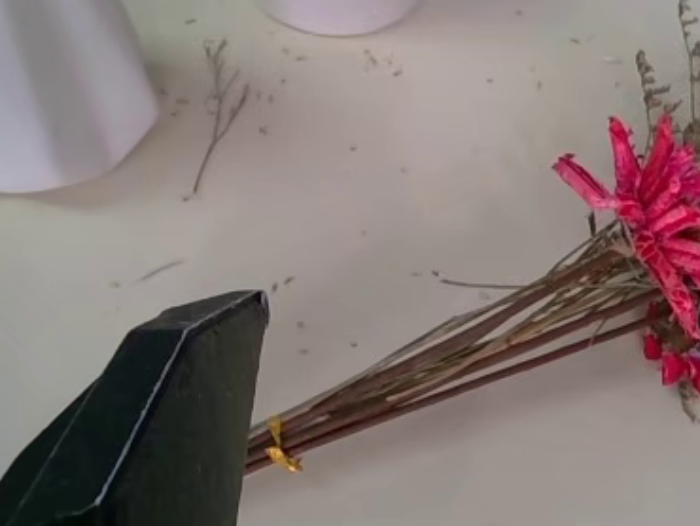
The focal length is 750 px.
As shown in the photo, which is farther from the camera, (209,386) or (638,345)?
(638,345)

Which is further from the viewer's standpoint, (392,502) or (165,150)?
(165,150)

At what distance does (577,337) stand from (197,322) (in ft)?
0.547

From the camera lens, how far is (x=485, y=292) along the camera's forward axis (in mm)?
234

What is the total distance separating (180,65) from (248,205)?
0.075 meters

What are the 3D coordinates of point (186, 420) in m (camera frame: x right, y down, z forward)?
(-0.016, 0.015, 0.074)

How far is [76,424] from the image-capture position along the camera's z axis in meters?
0.067

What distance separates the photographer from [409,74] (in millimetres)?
297

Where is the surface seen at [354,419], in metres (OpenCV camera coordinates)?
(0.002, 0.042, 0.201)

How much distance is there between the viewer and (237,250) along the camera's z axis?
244 mm

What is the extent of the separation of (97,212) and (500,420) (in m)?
0.145

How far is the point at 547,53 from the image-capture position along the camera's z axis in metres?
0.305

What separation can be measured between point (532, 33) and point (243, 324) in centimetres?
25.9

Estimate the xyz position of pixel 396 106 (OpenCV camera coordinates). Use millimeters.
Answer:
(18, -60, 287)

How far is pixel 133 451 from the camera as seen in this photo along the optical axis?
2.53 inches

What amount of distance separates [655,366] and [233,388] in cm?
16.8

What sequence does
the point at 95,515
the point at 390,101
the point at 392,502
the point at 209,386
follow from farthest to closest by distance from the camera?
the point at 390,101
the point at 392,502
the point at 209,386
the point at 95,515

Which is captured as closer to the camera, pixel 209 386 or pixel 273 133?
pixel 209 386

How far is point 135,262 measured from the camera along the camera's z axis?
0.789 ft

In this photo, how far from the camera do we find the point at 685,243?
0.176 meters

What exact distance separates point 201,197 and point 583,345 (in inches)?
5.27

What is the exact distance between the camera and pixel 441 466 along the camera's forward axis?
20.0 centimetres

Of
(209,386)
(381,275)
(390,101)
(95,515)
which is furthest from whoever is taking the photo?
(390,101)
